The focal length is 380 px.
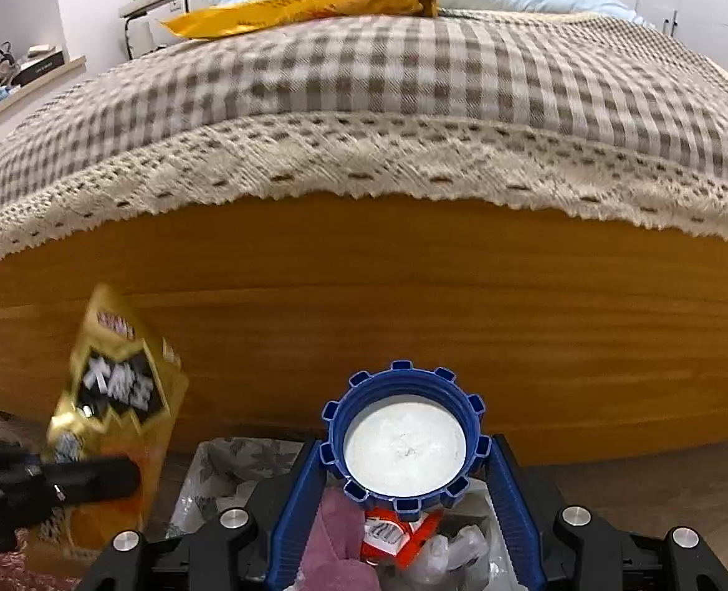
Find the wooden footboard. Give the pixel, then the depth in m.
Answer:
[471, 320], 0.206 m

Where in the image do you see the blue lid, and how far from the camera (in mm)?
(405,441), 118 mm

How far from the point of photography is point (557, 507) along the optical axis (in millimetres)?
71

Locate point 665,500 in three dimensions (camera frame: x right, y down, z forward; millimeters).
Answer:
(411, 271, 348)

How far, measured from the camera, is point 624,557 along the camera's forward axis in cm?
5.1

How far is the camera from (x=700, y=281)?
158mm

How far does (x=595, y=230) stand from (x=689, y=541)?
139 millimetres

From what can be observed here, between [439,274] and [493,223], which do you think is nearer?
[493,223]

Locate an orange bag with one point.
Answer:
[297,11]

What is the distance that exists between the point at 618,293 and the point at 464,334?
0.09 meters

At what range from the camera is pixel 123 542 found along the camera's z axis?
6.0 cm

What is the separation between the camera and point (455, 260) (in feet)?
0.58

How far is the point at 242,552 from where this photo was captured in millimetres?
65

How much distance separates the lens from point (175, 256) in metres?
0.19

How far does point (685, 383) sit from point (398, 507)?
0.29 m

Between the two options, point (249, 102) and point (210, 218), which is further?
point (210, 218)

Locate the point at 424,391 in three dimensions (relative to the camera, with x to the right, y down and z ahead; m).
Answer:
(0.020, 0.033, 0.128)

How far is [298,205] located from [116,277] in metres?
0.13

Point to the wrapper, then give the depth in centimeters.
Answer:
(116, 382), 13.6 centimeters

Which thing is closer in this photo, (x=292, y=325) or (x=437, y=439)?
(x=437, y=439)

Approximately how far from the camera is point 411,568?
23.2 cm
